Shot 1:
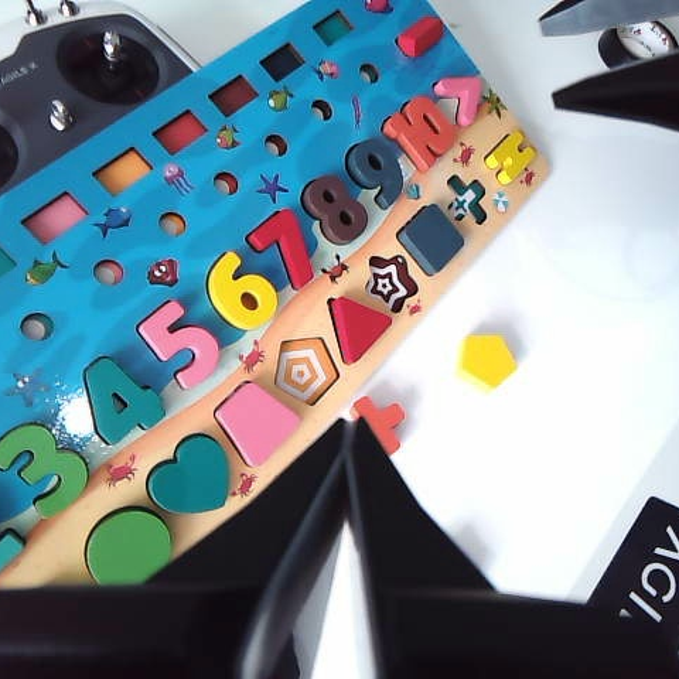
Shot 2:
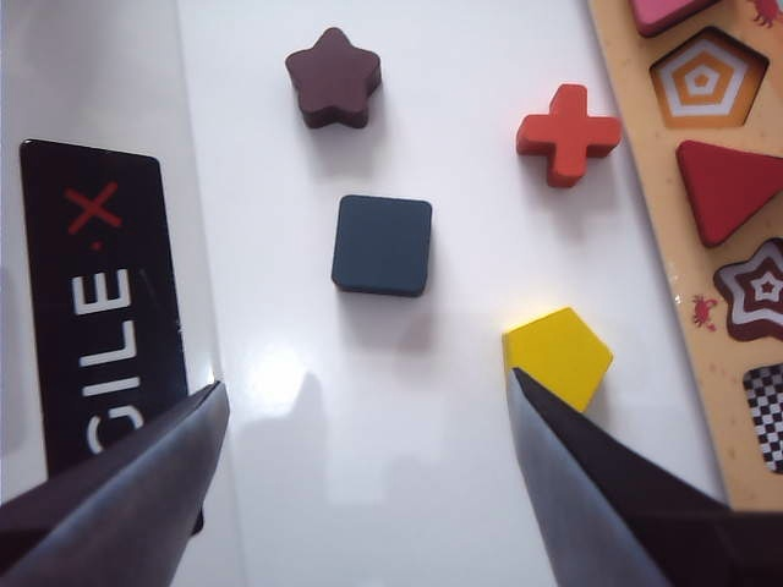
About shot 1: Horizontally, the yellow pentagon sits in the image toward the right.
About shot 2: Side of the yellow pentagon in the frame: right.
